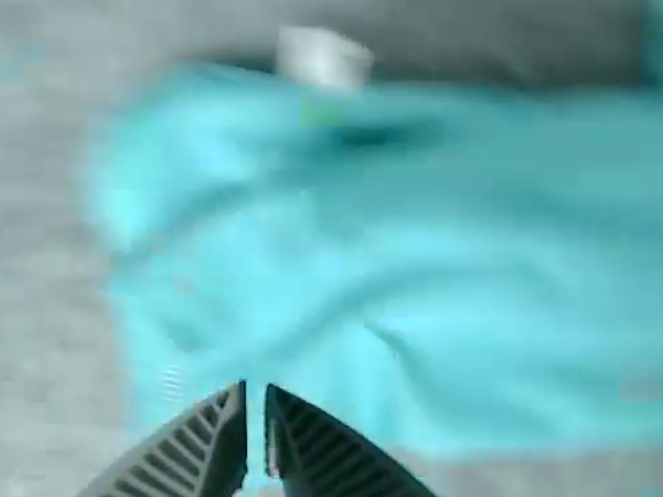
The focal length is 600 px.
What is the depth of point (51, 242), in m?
0.196
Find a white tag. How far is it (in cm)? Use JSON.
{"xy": [319, 57], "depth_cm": 17.5}
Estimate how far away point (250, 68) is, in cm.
17.6
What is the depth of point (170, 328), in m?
0.205
